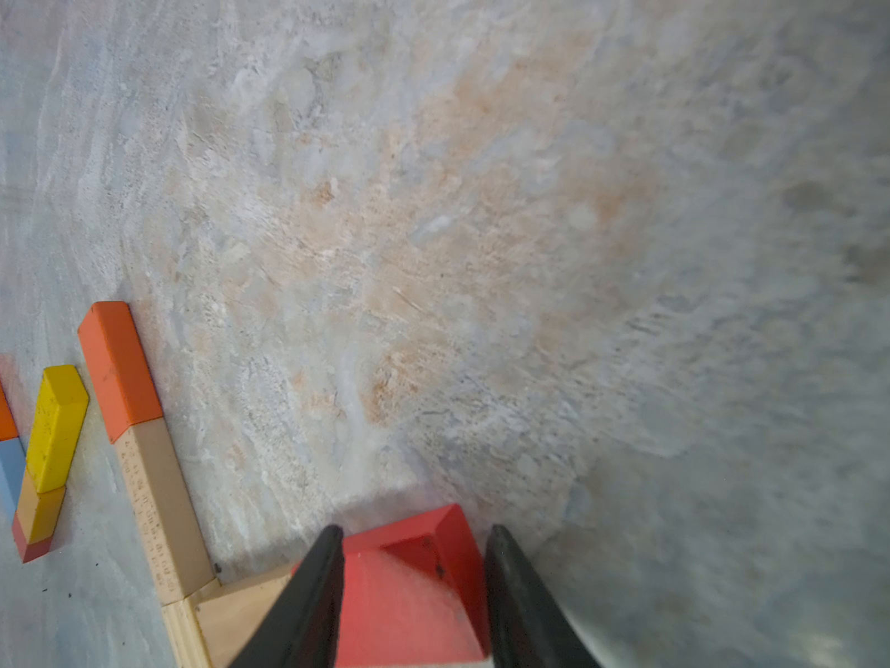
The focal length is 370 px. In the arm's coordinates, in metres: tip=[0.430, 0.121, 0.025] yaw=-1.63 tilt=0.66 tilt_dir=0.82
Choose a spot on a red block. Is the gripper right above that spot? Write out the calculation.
Red block: pixel (405, 583)
Going straight down, the gripper lands at: (420, 547)
Error right in the picture ≈ -0.003 m
Error up in the picture ≈ -0.009 m
Picture right, in the arm's axes = (cos(yaw), sin(yaw)) = (cos(-1.63), sin(-1.63)) = (-0.059, -0.998)
Picture up, in the arm's axes = (-sin(yaw), cos(yaw)) = (0.998, -0.059)
Move = error right · picture right + error up · picture up = -0.003 · (-0.059, -0.998) + (-0.009) · (0.998, -0.059) = (-0.009, 0.004) m
Goal = tip + move = (0.430, 0.121) + (-0.009, 0.004) = (0.421, 0.125) m
Distance to move = √((-0.009)² + 0.004²) = 0.010 m
Lined up (within 0.02 m)? 0.010 < 0.02, so yes
